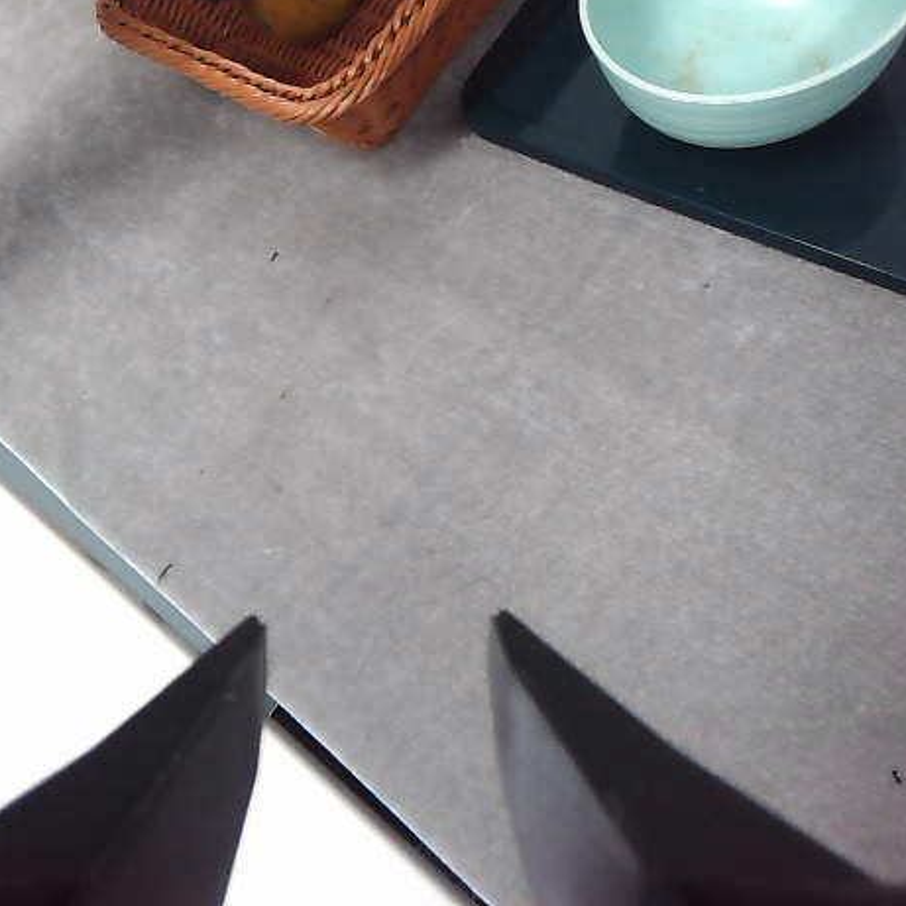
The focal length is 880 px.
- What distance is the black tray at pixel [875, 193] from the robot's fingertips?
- About 0.302m
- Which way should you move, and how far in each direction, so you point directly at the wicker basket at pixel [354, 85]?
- 0.008m left; 0.073m up
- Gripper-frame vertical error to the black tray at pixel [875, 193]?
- 0.035m up
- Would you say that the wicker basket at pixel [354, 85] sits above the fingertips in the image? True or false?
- True
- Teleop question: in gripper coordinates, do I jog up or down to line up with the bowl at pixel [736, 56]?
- Up
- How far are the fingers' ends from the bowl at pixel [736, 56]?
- About 0.347m
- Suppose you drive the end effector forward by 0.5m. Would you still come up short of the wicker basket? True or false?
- False
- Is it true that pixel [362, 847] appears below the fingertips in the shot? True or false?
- True
